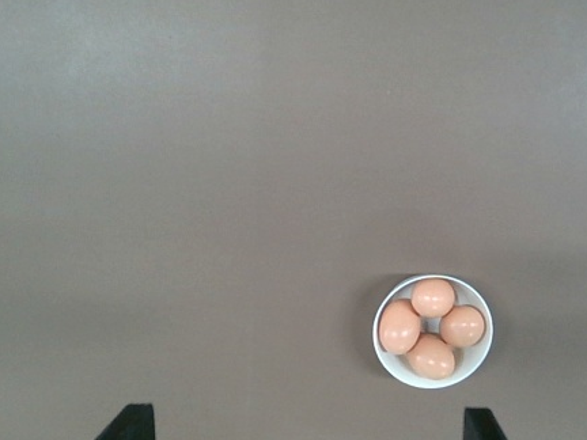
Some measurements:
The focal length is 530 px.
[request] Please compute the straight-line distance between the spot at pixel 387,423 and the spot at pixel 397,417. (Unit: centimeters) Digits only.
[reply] 1.2
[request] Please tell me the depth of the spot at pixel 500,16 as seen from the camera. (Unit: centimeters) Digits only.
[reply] 49.3
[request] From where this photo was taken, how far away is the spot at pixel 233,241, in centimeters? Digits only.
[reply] 55.6
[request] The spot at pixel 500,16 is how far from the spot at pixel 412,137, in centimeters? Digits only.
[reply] 14.3
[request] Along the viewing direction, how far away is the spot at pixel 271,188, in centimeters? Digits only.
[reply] 54.3
